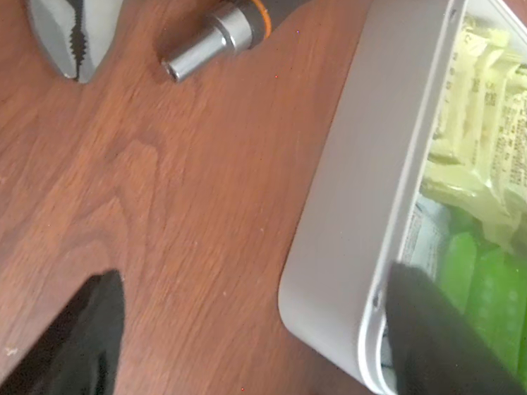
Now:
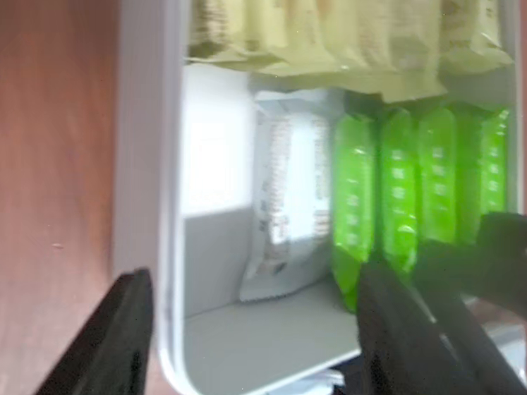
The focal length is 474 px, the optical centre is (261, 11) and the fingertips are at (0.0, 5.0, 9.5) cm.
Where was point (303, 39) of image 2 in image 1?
[468, 158]
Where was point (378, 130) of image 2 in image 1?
[479, 256]
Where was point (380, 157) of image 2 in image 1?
[476, 278]
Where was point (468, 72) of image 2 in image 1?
out of view
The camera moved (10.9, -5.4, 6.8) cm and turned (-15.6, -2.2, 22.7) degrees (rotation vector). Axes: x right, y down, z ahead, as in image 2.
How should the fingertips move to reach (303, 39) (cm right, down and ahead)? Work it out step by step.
Match in image 1: (468, 158)
Lens distortion: small
Corrected for the turn = (468, 158) rotated by (15.6, 2.2, -22.7) degrees = (500, -64)
Disparity in x = 500 - 303 = 197 px
Pixels from centre = 500 - 261 = 239 px
Depth = (focal length * move right - pixels from centre * move ahead) / disparity = (474 * 10.9 - 239 * 6.8) / 197 = (5166.6 - 1625.2) / 197 = 3541.4 / 197 = 18.0 cm
Right of the camera = (x - centre x) * depth / focal length = (303 - 261) * 18.0 / 474 = 1.6 cm
Down from the camera = (y - centre y) * depth / focal length = (39 - 11) * 18.0 / 474 = 1.1 cm
From the fingertips = (right, down, depth) - fingertips = (1.6, 1.1, 18.0) - (0.0, 5.0, 9.5) = (1.6, -3.9, 8.5) cm
Between the fingers? no
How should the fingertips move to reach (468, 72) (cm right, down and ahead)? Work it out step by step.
Match in image 1: out of view, so can't triangulate
Depth: about 24.1 cm
Right of the camera: about 10.5 cm
Down from the camera: about 2.9 cm
From the fingertips = (right, down, depth) - fingertips = (10.5, 2.9, 24.1) - (0.0, 5.0, 9.5) = (10.5, -2.1, 14.6) cm
Between the fingers? no
